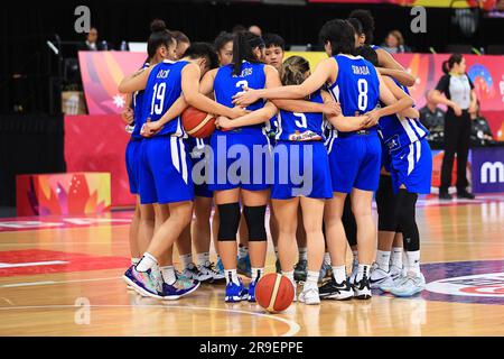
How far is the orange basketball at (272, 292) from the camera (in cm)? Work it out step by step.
Endpoints: (274, 272), (274, 313)
Real span ≈ 27.4 cm
Span in the image = 313 - 272 = 41 px
Focal length ≈ 1780 px
Distance = focal length × real span / span in the image = 1780 × 27.4 / 41 = 1189.6 cm
